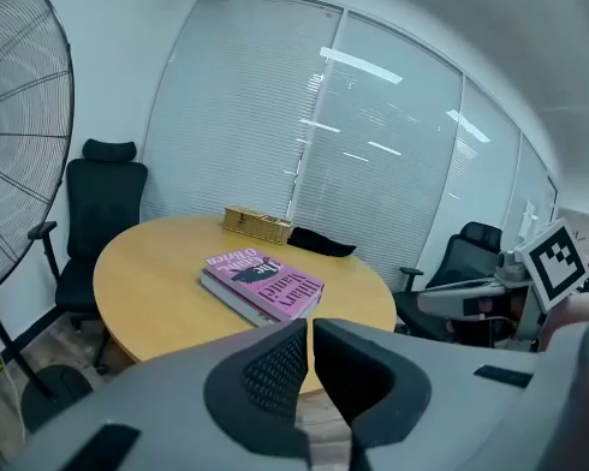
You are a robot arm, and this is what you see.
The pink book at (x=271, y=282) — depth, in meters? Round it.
0.37

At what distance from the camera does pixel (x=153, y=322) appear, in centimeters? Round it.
26

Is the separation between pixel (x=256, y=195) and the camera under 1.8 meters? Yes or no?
Yes

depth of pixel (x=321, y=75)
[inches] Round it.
34

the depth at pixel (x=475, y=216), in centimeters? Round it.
116

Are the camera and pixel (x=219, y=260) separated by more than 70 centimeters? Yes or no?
No

